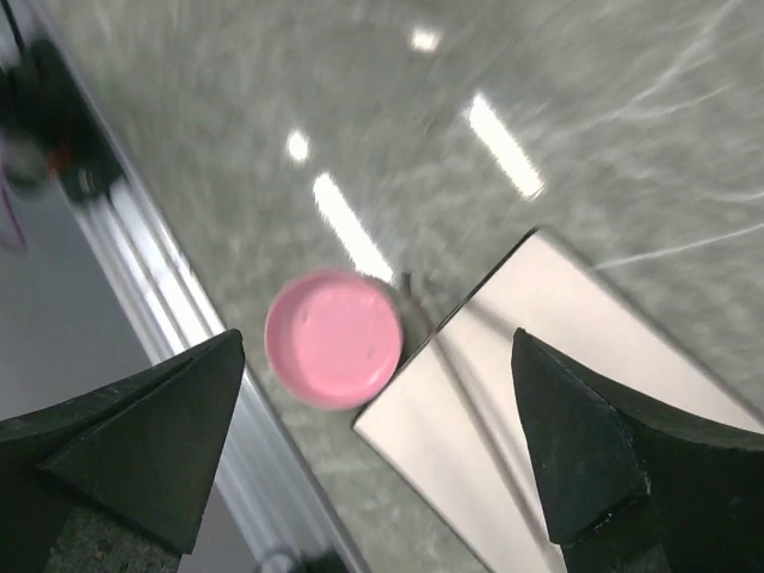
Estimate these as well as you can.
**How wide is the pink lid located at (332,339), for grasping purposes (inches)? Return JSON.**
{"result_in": 4.4}

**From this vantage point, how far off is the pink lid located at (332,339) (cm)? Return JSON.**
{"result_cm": 40.1}

